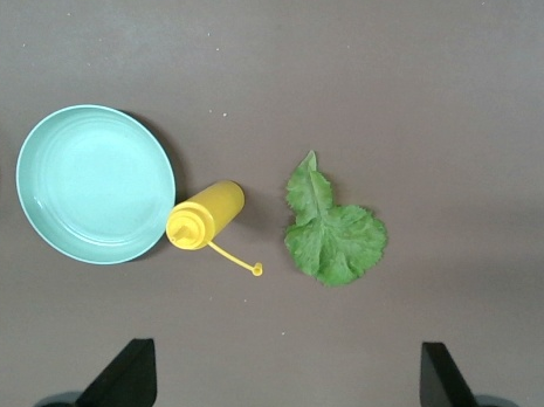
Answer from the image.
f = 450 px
remaining gripper advance to the mustard bottle at x=206, y=218: 0.266 m
fingertip-to-mustard bottle at x=206, y=218 lateral offset: left by 0.096 m
end effector to the lettuce leaf at x=331, y=232 axial: 0.393 m
